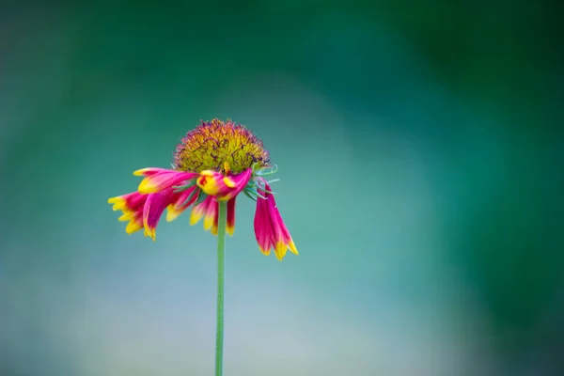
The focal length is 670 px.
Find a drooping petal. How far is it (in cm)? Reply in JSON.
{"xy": [272, 227], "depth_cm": 18.4}
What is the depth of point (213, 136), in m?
0.179
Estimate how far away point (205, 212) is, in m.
0.195
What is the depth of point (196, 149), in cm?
17.8
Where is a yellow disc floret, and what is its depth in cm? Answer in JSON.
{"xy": [220, 148], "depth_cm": 17.8}
